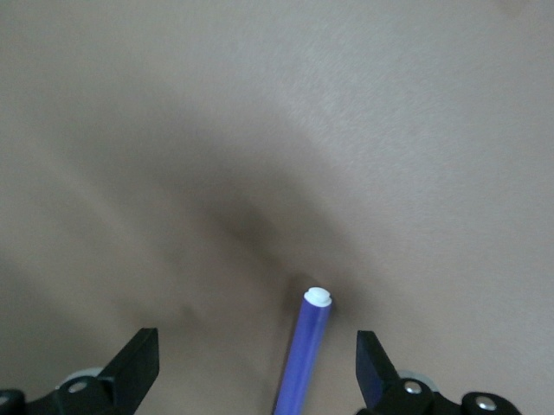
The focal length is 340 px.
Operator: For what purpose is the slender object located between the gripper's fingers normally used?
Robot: Writing or drawing
Operator: What's the distance to the spot at column 402, row 21 from the camera position? Measure in cm. Digits only.
Robot: 15.8
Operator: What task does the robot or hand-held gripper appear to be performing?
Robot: The gripper appears to be positioned to grasp the object between its fingers.
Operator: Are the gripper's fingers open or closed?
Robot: Open
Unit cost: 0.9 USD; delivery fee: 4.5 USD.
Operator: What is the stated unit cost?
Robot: The stated unit cost is 0.9 USD.
Operator: distance camera the pen located at column 305, row 359
Measure in cm. Digits only.
Robot: 18.1
